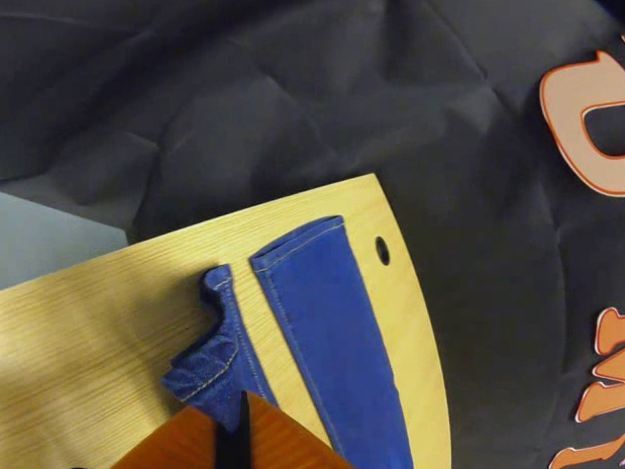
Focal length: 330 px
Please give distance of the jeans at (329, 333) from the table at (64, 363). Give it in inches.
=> 12.2
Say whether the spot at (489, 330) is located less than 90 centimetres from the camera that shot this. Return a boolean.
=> True
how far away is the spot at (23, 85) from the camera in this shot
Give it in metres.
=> 0.349
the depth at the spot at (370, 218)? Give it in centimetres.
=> 64.6
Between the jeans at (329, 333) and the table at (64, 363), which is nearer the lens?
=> table
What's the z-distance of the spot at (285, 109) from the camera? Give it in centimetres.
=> 67.5
